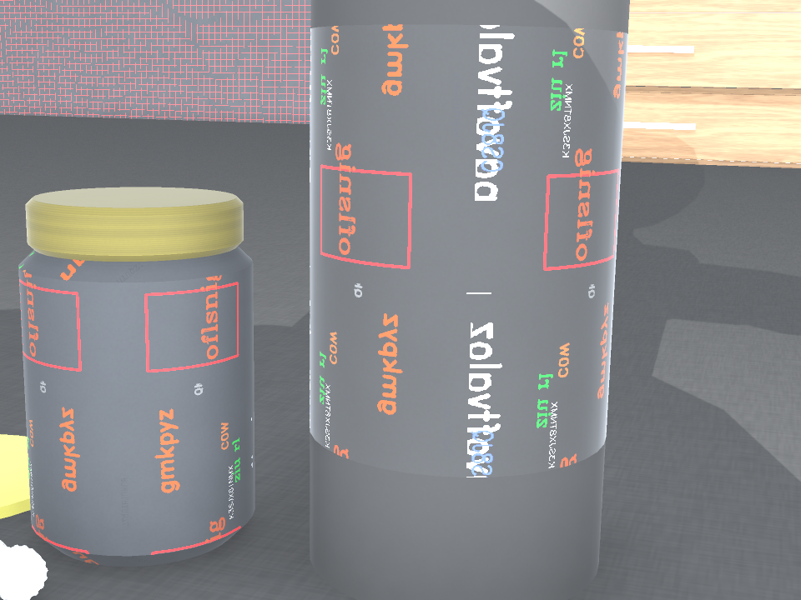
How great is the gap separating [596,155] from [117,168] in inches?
59.51

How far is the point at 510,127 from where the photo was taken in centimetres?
27.5

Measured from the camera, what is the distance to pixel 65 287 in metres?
0.308

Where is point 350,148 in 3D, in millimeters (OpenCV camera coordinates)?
(-13, -39, 288)

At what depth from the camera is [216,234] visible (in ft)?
1.051

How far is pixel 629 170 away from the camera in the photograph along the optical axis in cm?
185.8

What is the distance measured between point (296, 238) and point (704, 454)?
24.21 inches

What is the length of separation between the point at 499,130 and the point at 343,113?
0.042 metres

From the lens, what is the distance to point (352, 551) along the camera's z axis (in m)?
0.308

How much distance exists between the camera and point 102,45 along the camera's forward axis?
366.5 centimetres

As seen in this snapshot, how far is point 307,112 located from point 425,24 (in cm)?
326.5

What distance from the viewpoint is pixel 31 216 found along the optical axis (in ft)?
1.043

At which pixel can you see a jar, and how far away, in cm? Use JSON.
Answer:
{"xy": [138, 372], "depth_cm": 31.1}

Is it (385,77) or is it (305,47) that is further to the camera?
(305,47)

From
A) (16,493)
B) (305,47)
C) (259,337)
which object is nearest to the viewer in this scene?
(16,493)

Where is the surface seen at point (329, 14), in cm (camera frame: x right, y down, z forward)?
(-1.8, -7.4, 28.9)

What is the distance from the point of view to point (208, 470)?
1.071 feet

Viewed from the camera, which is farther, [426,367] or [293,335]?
[293,335]
